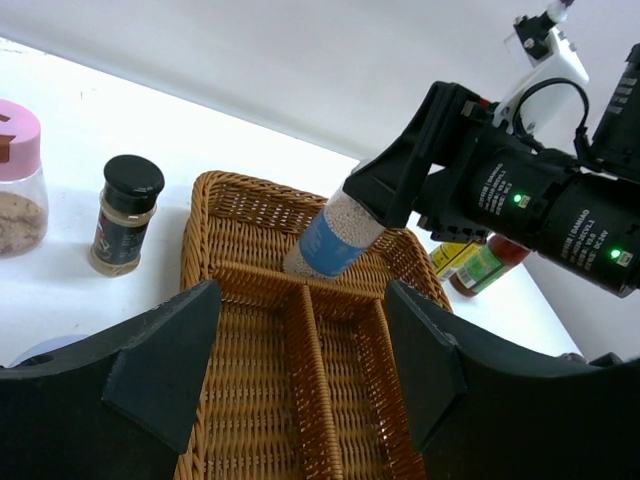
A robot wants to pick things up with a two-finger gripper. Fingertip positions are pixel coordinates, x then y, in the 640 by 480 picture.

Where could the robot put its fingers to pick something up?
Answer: [[84, 189], [170, 212]]

